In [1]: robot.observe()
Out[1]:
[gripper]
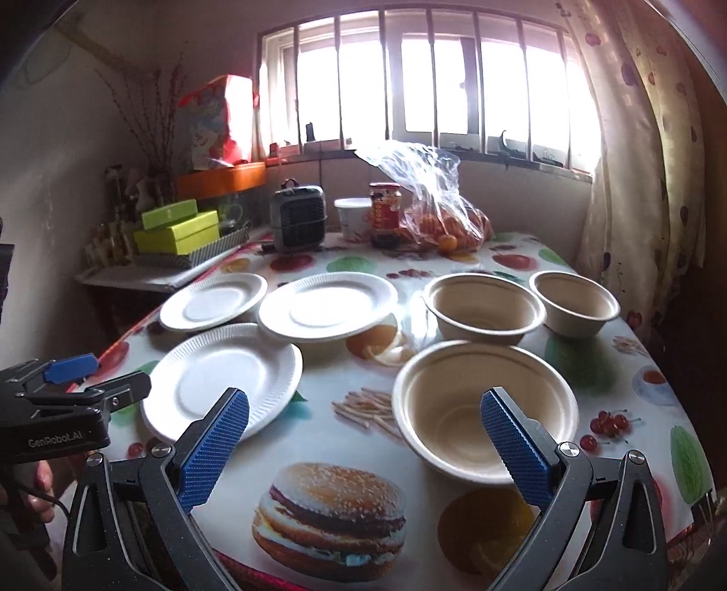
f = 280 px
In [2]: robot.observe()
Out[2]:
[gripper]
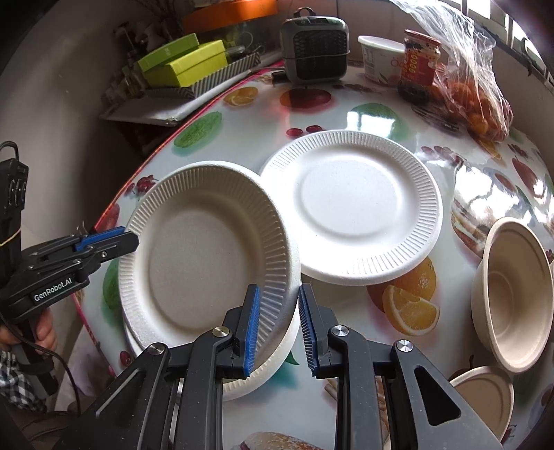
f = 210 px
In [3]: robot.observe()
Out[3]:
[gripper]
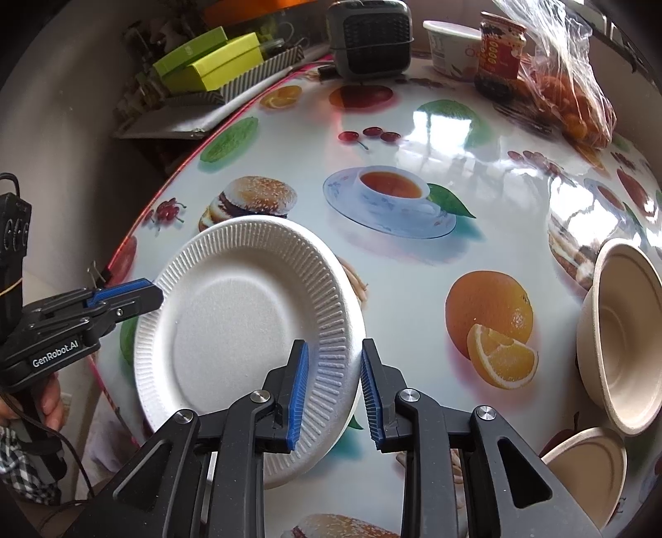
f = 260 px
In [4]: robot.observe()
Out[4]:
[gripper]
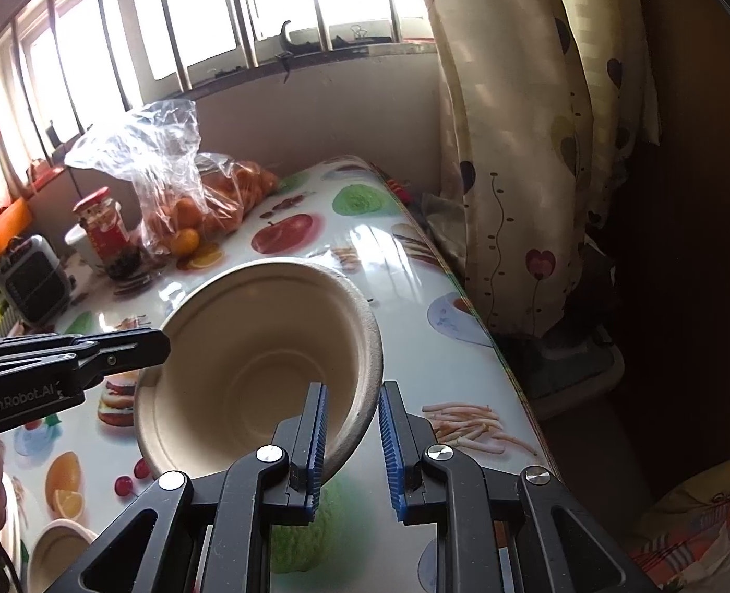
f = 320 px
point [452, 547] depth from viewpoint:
47 mm
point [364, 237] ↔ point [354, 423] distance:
252 mm
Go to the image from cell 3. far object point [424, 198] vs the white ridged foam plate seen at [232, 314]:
Point [424, 198]
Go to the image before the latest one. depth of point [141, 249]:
229 mm
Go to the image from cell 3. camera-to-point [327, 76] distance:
304 mm
